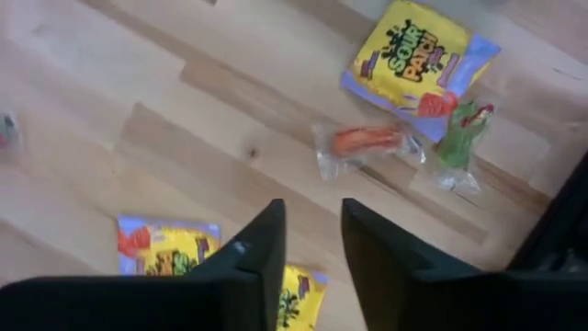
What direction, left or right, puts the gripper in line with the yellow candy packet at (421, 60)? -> My answer: right.
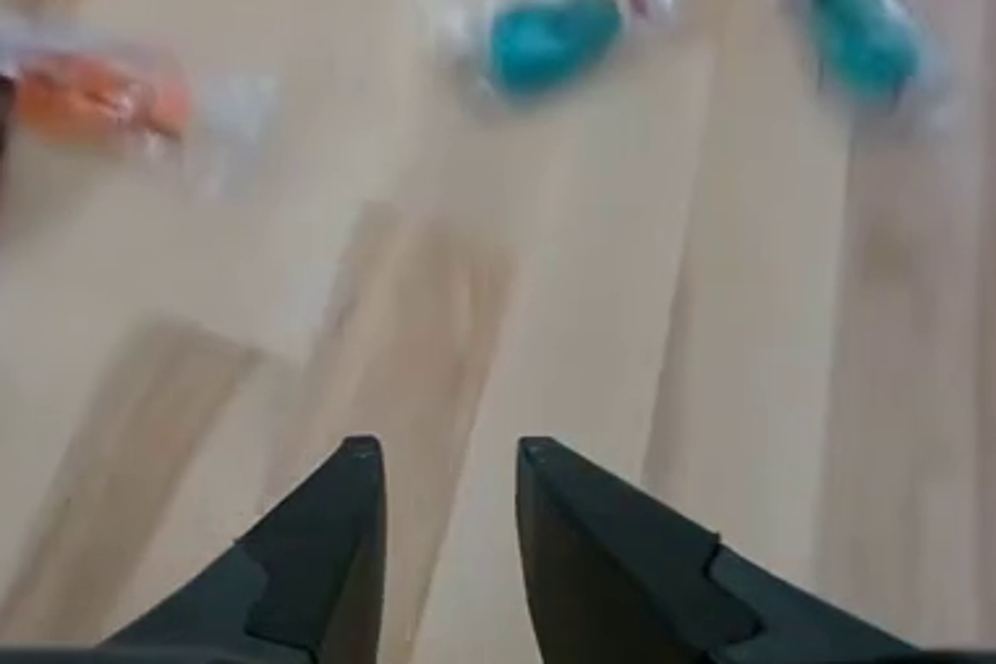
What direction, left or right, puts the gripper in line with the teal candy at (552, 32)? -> My answer: right.
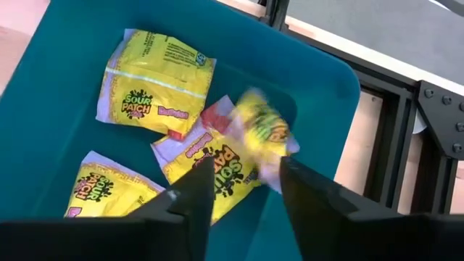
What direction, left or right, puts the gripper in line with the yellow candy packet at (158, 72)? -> My answer: left.
